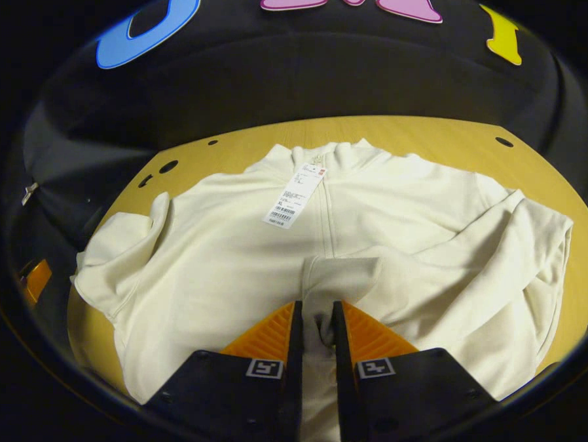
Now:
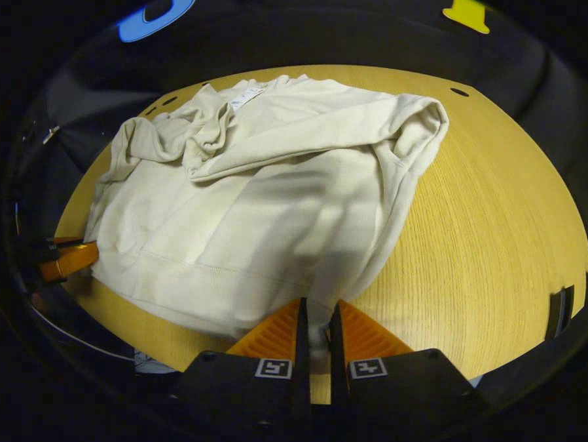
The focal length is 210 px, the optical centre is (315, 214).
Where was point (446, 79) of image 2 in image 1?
[480, 124]
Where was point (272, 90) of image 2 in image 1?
[337, 171]
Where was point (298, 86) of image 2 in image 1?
[374, 166]
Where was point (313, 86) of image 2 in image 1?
[394, 166]
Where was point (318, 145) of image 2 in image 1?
[497, 310]
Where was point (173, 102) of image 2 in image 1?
[175, 171]
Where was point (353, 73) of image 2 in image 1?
[405, 131]
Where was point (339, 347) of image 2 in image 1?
on the gripper
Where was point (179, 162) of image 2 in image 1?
hidden
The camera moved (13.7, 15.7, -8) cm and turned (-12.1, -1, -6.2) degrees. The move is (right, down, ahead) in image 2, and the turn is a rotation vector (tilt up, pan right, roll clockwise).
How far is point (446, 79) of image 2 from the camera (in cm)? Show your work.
In image 1: (480, 124)
Lens distortion: too large to triangulate
Estimated depth: about 45.3 cm
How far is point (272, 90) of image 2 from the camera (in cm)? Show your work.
In image 1: (337, 171)
Lens distortion: too large to triangulate
Estimated depth: about 34.6 cm
